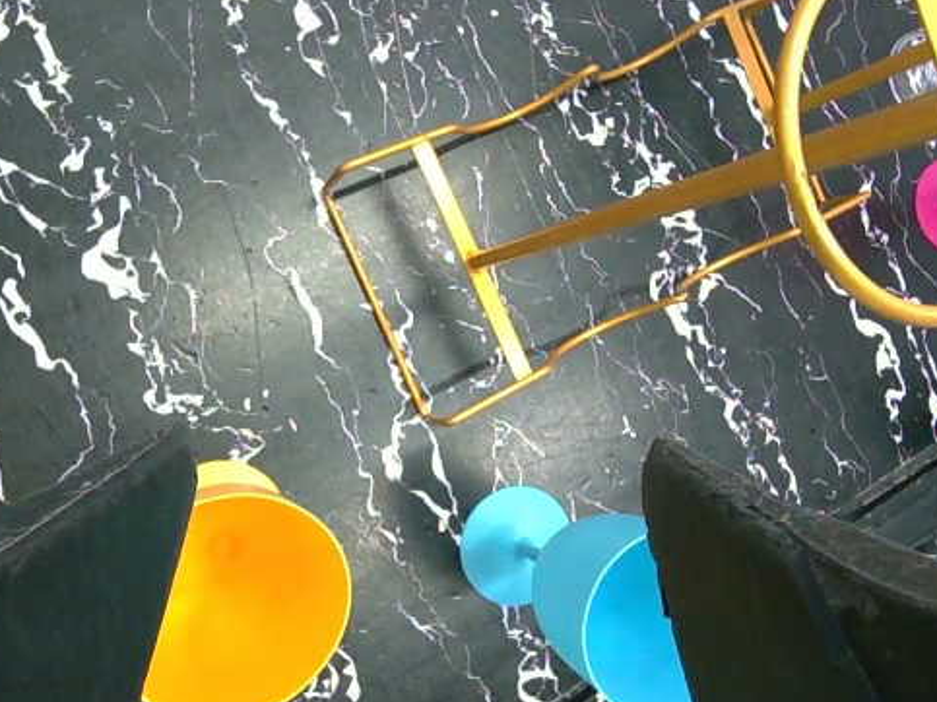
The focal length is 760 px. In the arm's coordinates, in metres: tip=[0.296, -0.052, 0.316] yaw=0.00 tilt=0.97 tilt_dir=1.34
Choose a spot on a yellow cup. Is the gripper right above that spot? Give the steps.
Yellow cup: at (257, 611)
Going straight down, the gripper lands at: (258, 423)
Offset right in the picture ≈ -0.009 m
Offset up in the picture ≈ -0.080 m
Picture right, in the arm's axes = (cos(yaw), sin(yaw)) = (cos(0.00), sin(0.00)) = (1.000, 0.000)
Picture up, in the arm's axes = (-sin(yaw), cos(yaw)) = (0.000, 1.000)
Move = offset right · picture right + offset up · picture up = -0.009 · (1.000, 0.000) + (-0.080) · (0.000, 1.000) = (-0.009, -0.080) m
Goal = tip + move = (0.296, -0.052) + (-0.009, -0.080) = (0.287, -0.132) m
Distance to move = √((-0.009)² + (-0.080)²) = 0.081 m
Lined up (within 0.02 m)? 0.081 ≥ 0.02, so no
